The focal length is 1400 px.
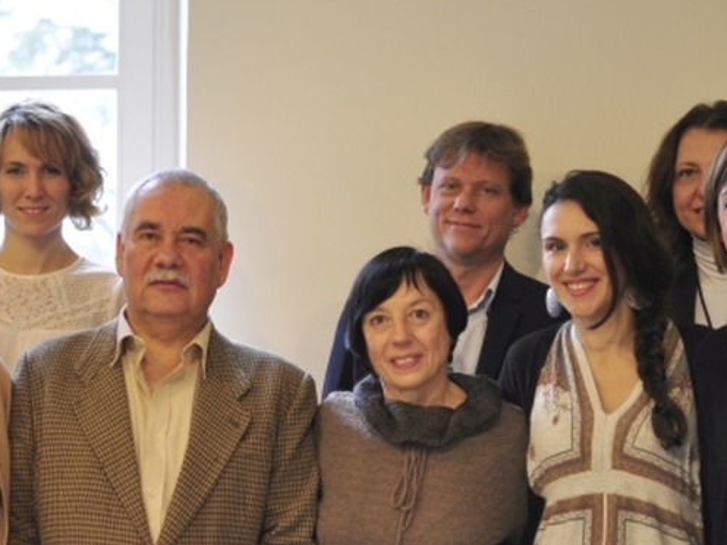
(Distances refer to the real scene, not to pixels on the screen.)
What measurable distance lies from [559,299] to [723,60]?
3.87ft

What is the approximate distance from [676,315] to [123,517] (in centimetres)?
121

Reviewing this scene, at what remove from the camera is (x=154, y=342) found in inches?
104

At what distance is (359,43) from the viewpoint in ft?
11.7

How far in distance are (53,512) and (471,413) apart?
0.77 meters

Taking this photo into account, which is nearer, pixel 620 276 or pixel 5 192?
pixel 620 276

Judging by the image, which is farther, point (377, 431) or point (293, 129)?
point (293, 129)

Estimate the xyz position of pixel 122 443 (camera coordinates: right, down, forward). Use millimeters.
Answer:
(-432, 306, 2509)

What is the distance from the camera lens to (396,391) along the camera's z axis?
256cm

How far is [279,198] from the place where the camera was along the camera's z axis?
356 cm

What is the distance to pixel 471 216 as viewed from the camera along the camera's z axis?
3.09 m

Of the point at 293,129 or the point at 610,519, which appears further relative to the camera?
the point at 293,129

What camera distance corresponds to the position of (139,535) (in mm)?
2459

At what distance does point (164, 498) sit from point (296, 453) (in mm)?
255

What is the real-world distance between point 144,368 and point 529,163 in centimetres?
115

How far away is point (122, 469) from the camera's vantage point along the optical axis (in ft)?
8.17

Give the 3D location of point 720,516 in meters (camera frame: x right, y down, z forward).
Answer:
(0.61, 0.42, 2.43)

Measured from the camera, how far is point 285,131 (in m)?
3.56

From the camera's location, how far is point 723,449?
2.48 meters

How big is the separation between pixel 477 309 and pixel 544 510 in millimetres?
659

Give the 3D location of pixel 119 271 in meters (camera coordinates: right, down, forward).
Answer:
(-0.47, 0.00, 2.71)
